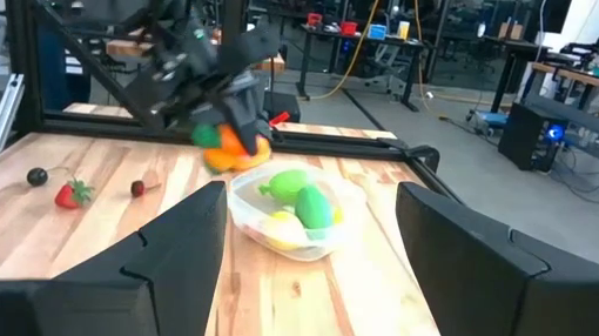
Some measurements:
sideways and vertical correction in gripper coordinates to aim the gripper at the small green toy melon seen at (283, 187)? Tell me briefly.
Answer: The gripper should go 1.6 centimeters left and 20.1 centimeters down.
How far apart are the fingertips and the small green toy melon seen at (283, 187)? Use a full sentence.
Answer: From the end effector fingertips to the small green toy melon seen at (283, 187) it is 42.5 centimeters.
